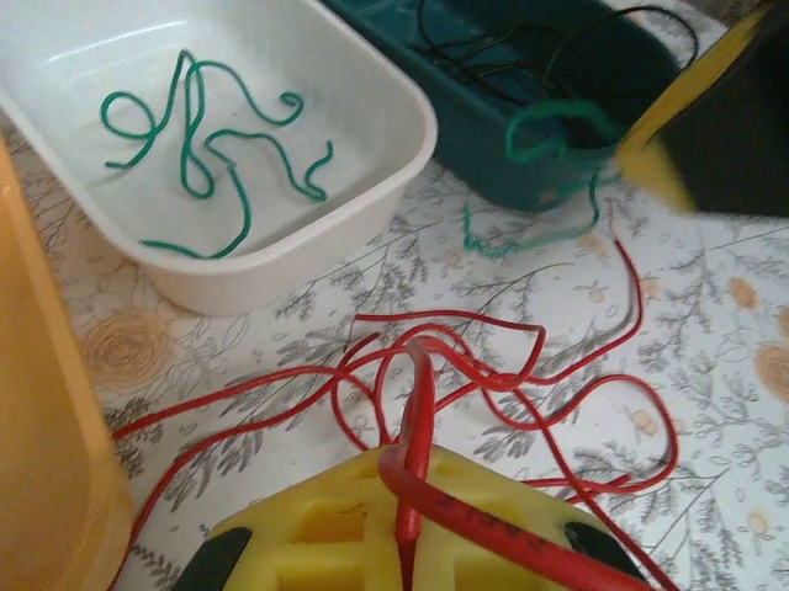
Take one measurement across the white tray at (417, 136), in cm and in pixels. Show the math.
Actual span ≈ 15.8 cm
Opposite edges: (42, 158), (429, 158)
Span in pixels = 429 − 42 = 387 px
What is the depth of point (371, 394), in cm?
22.9
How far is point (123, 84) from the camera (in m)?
0.295
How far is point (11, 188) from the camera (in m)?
0.175
